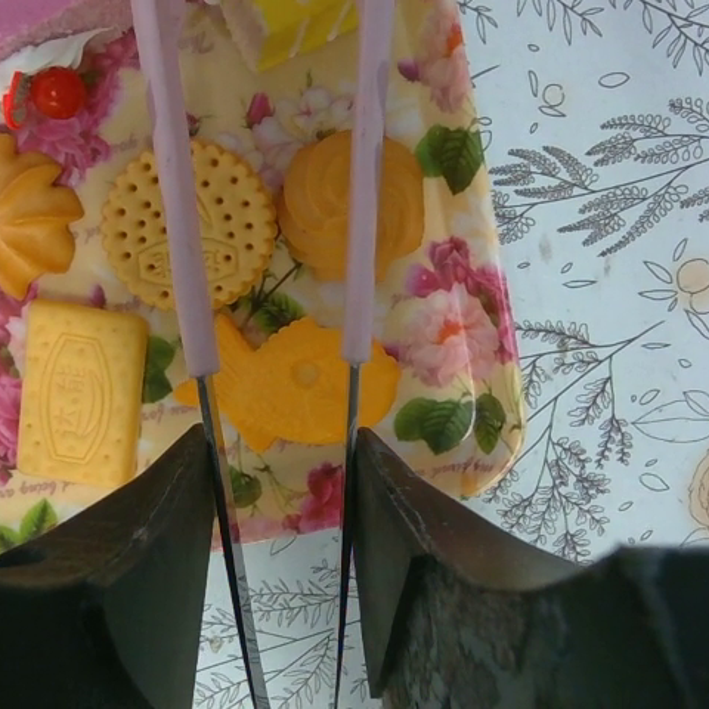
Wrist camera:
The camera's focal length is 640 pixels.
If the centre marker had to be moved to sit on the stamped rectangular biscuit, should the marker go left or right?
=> Left.
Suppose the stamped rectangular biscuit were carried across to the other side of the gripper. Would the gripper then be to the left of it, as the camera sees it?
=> Yes.
